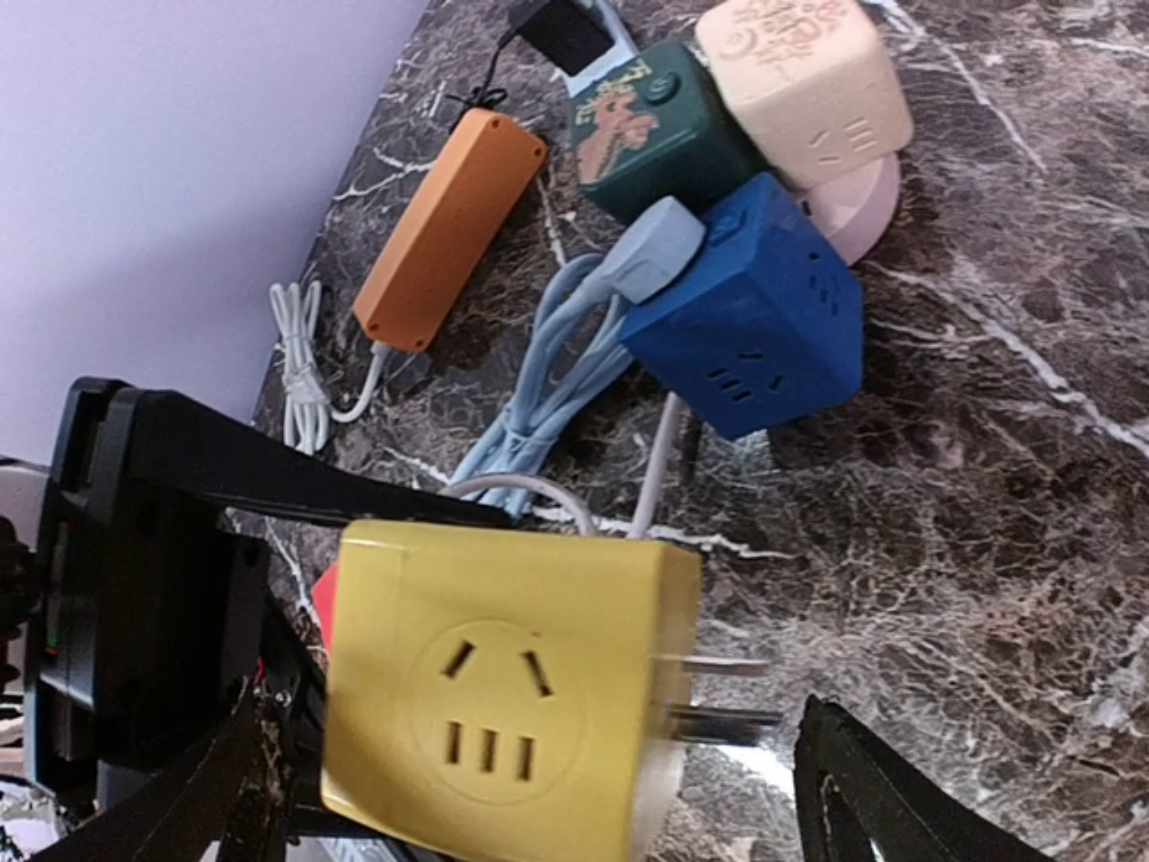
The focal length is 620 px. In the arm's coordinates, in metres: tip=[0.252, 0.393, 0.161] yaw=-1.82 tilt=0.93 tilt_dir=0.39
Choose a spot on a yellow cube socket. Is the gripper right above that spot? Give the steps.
Yellow cube socket: pixel (505, 683)
Going straight down, the gripper lands at: (560, 744)
Error right in the image ~ -0.003 m
Error up in the image ~ 0.012 m
Image right, in the arm's axes = (cos(yaw), sin(yaw)) = (cos(-1.82), sin(-1.82)) = (-0.247, -0.969)
Image up, in the arm's axes = (-sin(yaw), cos(yaw)) = (0.969, -0.247)
Move = error right * image right + error up * image up = -0.003 * (-0.247, -0.969) + 0.012 * (0.969, -0.247) = (0.012, 0.000) m
Target = tip + move = (0.252, 0.393) + (0.012, 0.000) = (0.264, 0.393) m
Distance to move = sqrt(0.012**2 + 0.000**2) = 0.012 m
Lined up (within 0.02 m)? 0.012 < 0.02, so yes
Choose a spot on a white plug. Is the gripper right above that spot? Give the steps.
White plug: pixel (803, 72)
Going straight down, the gripper lands at: (560, 744)
Error right in the image ~ 0.045 m
Error up in the image ~ 0.175 m
Image right, in the arm's axes = (cos(yaw), sin(yaw)) = (cos(-1.82), sin(-1.82)) = (-0.247, -0.969)
Image up, in the arm's axes = (-sin(yaw), cos(yaw)) = (0.969, -0.247)
Move = error right * image right + error up * image up = 0.045 * (-0.247, -0.969) + 0.175 * (0.969, -0.247) = (0.158, -0.087) m
Target = tip + move = (0.252, 0.393) + (0.158, -0.087) = (0.410, 0.306) m
Distance to move = sqrt(0.158**2 + (-0.087)**2) = 0.180 m
Lined up (within 0.02 m)? 0.180 >= 0.02, so no
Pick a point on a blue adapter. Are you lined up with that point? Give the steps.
Blue adapter: pixel (751, 336)
Going straight down, the gripper lands at: (560, 744)
Error right in the image ~ 0.007 m
Error up in the image ~ 0.099 m
Image right, in the arm's axes = (cos(yaw), sin(yaw)) = (cos(-1.82), sin(-1.82)) = (-0.247, -0.969)
Image up, in the arm's axes = (-sin(yaw), cos(yaw)) = (0.969, -0.247)
Move = error right * image right + error up * image up = 0.007 * (-0.247, -0.969) + 0.099 * (0.969, -0.247) = (0.094, -0.031) m
Target = tip + move = (0.252, 0.393) + (0.094, -0.031) = (0.346, 0.362) m
Distance to move = sqrt(0.094**2 + (-0.031)**2) = 0.099 m
Lined up (within 0.02 m)? 0.099 >= 0.02, so no
